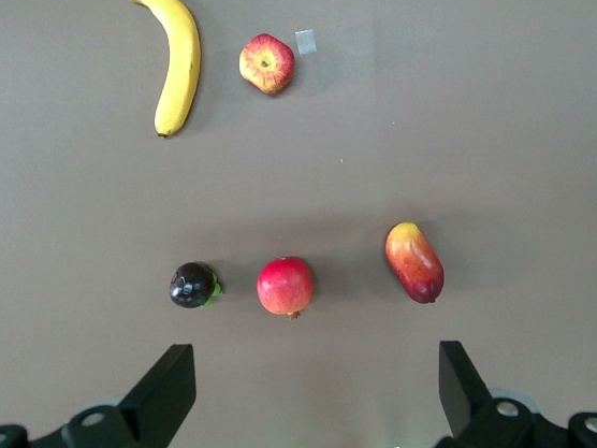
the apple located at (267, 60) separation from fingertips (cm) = 42.3
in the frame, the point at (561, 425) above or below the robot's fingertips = below
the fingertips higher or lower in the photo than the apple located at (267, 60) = lower
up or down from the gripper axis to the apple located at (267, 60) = up
